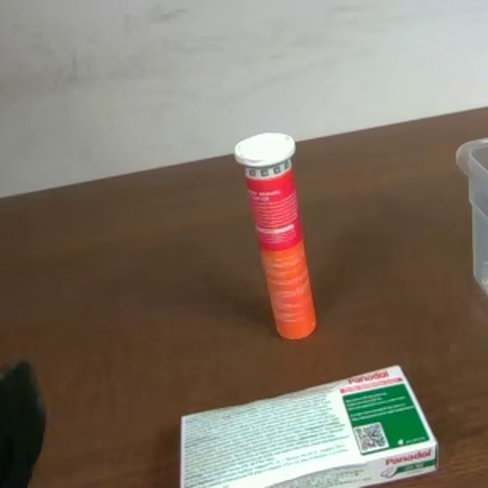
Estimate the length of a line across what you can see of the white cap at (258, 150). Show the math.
Actual span ≈ 3.3 cm
Edges: (236, 154), (294, 145)
Span in the image = sqrt((294 - 236)^2 + (154 - 145)^2) = 59 px
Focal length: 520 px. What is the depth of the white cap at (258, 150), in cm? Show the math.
Distance = focal length * actual span / span in the image = 520 * 3.3 / 59 = 29.1 cm
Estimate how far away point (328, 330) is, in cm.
35.2
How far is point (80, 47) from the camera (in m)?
0.561
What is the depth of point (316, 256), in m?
0.428
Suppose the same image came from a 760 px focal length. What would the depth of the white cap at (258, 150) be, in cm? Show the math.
Distance = focal length * actual span / span in the image = 760 * 3.3 / 59 = 42.5 cm
